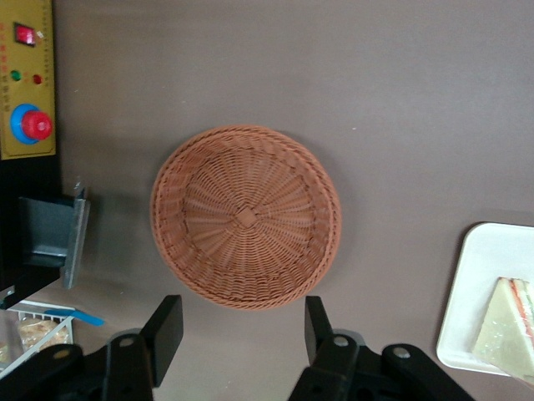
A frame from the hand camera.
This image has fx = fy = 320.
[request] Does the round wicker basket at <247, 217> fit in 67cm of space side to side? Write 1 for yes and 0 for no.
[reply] 1
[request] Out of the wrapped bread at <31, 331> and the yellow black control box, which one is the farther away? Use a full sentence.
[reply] Of the wrapped bread at <31, 331> and the yellow black control box, the one farther from the camera is the wrapped bread.
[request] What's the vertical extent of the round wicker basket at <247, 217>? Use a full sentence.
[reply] The round wicker basket at <247, 217> rises 6.1cm from the table.
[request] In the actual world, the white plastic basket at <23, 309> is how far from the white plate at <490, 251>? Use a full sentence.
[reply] The estimated distance from the white plate at <490, 251> to the white plastic basket at <23, 309> is 86.3cm.
